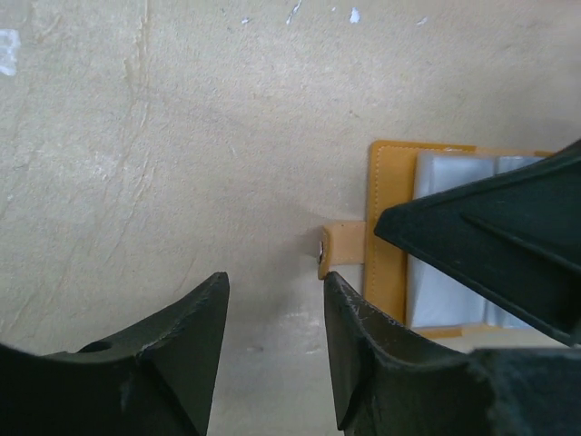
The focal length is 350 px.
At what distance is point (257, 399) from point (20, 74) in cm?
17.6

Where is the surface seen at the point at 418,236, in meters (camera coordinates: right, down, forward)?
(0.051, 0.006, 0.147)

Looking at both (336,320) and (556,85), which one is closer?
(336,320)

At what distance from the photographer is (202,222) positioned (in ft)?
0.528

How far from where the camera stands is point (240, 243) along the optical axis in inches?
6.53

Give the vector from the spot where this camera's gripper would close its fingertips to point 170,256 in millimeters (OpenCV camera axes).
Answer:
(-48, -9, 11)

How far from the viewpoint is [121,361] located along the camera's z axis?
5.6cm

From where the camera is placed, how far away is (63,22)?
0.461 ft

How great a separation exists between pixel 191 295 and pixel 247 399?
0.090m

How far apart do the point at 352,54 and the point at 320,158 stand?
0.053 m

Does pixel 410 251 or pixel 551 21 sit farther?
pixel 551 21

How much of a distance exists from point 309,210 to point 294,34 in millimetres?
83

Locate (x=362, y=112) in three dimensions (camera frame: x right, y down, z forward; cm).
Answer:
(3.4, -5.4, 17.5)

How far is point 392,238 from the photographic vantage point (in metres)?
0.152

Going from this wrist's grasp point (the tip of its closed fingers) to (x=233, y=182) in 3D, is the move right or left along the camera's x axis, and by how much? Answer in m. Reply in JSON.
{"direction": "left", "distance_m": 0.020}

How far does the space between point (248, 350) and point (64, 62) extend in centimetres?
14.9

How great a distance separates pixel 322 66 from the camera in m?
0.168

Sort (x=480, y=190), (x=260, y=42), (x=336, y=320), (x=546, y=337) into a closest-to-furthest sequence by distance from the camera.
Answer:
(x=336, y=320) → (x=480, y=190) → (x=260, y=42) → (x=546, y=337)

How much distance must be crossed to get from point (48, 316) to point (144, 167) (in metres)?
0.075

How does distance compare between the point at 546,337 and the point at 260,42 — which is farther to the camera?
the point at 546,337

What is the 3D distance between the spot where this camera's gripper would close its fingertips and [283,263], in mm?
24

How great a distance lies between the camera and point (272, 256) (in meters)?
0.170

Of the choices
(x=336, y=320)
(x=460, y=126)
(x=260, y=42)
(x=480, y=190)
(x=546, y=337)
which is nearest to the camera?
(x=336, y=320)

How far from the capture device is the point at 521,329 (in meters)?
0.211

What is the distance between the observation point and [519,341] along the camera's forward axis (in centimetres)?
21.2

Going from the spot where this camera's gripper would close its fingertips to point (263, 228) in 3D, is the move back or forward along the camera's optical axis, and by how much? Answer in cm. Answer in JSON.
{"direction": "forward", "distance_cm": 2.0}

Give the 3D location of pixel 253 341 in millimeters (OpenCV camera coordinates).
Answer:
(-20, 58, 172)
